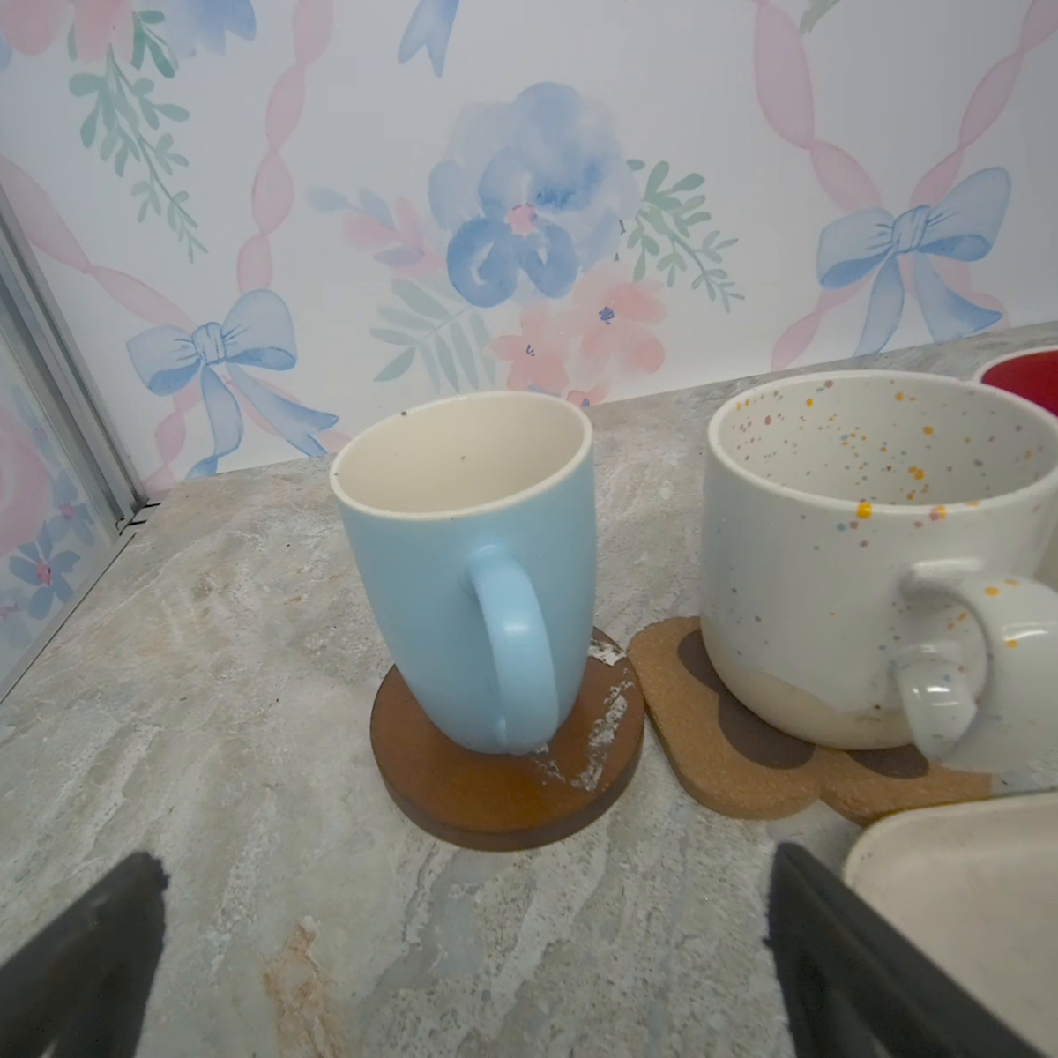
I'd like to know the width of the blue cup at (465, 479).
To grasp the blue cup at (465, 479), the gripper must open about 7.1 centimeters.
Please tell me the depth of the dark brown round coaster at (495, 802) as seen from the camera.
The range from the camera to the dark brown round coaster at (495, 802) is 20.4 centimeters.
